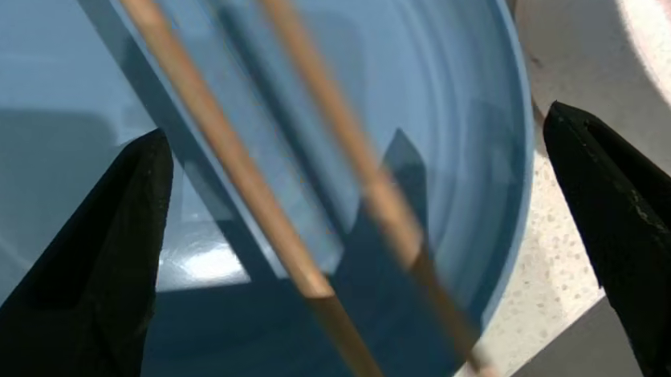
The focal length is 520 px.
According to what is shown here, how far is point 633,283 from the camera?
9.8 centimetres

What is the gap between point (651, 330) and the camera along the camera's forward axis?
0.094 m

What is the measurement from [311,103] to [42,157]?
72mm

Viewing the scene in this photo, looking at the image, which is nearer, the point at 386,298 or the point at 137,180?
the point at 137,180

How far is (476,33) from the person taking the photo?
15.9 centimetres

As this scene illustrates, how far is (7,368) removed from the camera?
2.74 inches

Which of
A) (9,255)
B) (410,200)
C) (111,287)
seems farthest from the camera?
(410,200)

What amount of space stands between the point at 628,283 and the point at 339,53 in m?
0.098

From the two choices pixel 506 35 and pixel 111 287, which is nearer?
pixel 111 287

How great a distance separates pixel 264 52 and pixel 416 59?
4.8 centimetres

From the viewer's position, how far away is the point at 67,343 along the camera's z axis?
7.3cm

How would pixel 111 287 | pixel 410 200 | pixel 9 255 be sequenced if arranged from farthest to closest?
pixel 410 200, pixel 9 255, pixel 111 287

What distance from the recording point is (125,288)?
0.308ft

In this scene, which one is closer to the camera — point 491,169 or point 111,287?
point 111,287

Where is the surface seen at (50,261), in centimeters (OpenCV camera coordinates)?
(-4.8, 1.2, 8.5)

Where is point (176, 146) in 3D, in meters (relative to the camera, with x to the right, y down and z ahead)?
(-0.042, -0.011, 0.136)

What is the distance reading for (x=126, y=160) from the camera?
108 millimetres

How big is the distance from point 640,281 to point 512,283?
82 mm

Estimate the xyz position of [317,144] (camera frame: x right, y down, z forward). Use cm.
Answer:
(-0.6, -1.3, 15.0)

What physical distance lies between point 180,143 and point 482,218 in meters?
0.088

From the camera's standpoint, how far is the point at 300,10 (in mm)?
153

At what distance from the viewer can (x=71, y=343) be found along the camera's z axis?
0.073m

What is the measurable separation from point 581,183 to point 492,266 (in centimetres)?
4.0
